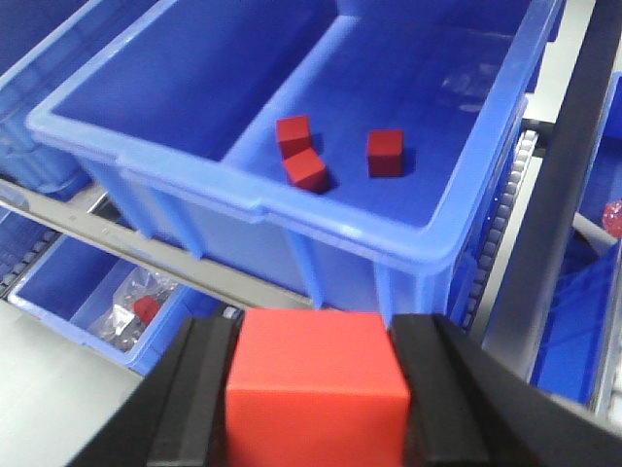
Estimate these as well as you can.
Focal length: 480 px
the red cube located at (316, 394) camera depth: 0.088 m
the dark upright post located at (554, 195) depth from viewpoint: 0.454 m
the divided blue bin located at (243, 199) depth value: 0.312 m
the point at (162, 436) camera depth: 0.073 m
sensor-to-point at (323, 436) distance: 0.091 m
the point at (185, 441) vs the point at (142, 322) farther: The point at (142, 322)
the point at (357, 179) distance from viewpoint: 0.534 m
